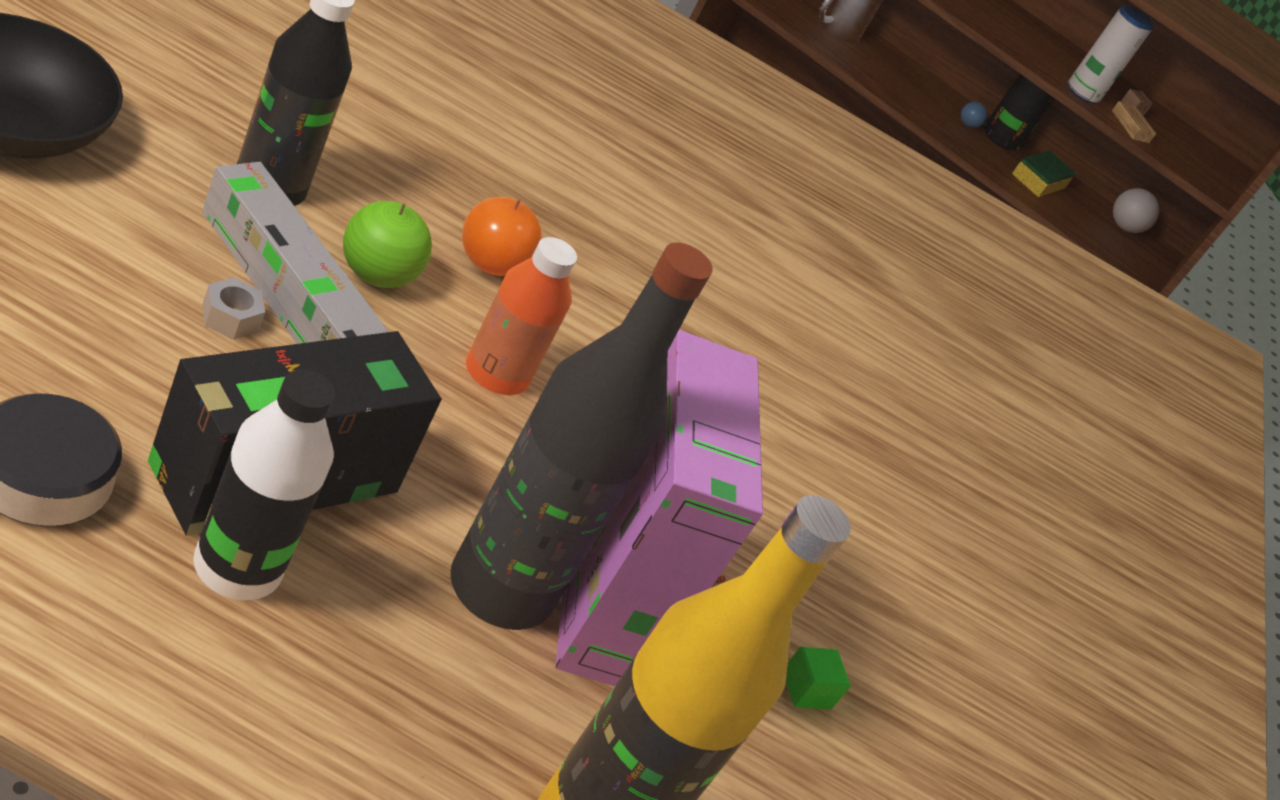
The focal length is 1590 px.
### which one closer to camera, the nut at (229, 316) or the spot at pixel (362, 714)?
the spot at pixel (362, 714)

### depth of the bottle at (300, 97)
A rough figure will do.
119 cm

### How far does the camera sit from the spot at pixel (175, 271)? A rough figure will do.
116 cm

